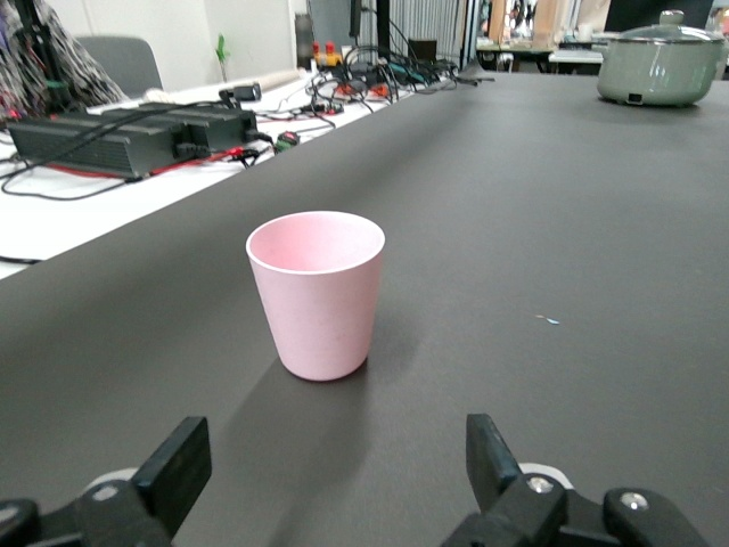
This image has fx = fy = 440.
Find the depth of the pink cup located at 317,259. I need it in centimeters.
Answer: 28.1cm.
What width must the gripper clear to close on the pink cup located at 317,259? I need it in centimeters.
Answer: The pink cup located at 317,259: about 6.4cm.
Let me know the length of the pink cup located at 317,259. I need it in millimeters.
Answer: I make the pink cup located at 317,259 about 101mm.
